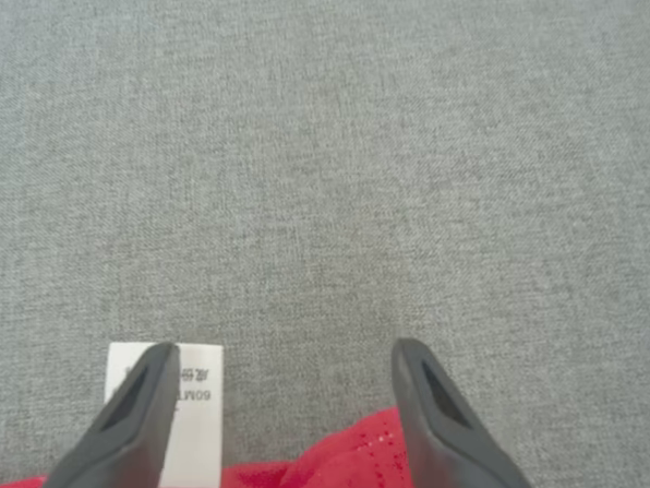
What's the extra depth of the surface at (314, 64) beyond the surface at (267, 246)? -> 2.9 centimeters
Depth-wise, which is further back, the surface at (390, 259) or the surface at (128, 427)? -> The surface at (390, 259)
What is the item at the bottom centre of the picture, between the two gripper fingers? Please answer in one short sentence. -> It is a piece of red fabric.
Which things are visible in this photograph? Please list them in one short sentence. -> The photograph shows a grey woven surface, a piece of red fabric, a white printed label and two dark gripper fingers.
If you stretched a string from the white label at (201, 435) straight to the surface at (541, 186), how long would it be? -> 11.3 centimeters
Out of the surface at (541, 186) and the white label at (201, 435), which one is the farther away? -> The surface at (541, 186)
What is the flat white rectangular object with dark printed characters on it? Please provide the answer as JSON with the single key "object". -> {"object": "label"}
